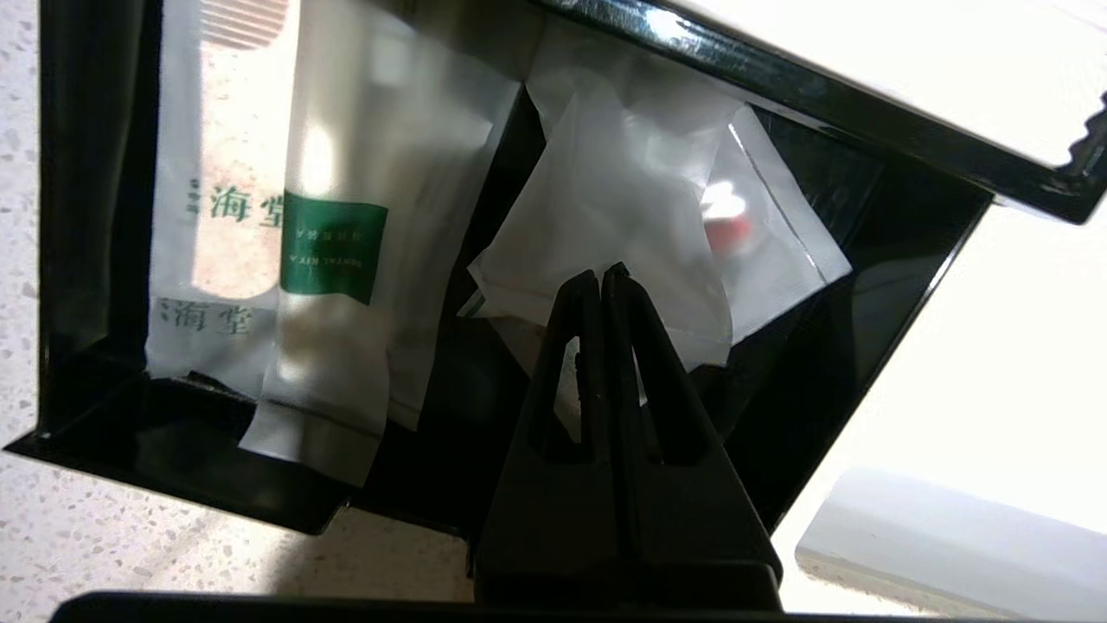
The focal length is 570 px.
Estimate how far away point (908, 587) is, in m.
0.24
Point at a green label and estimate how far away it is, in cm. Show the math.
Position in the image: (334, 247)
Opposite edges: (282, 241), (379, 256)
Span in pixels = sqrt((379 - 282)^2 + (256 - 241)^2) = 98 px
True span: about 2.5 cm
Distance from the camera = focal length * true span / span in pixels = 570 * 2.5 / 98 = 14.5 cm
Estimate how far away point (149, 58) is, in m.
0.14
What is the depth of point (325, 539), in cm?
21.8
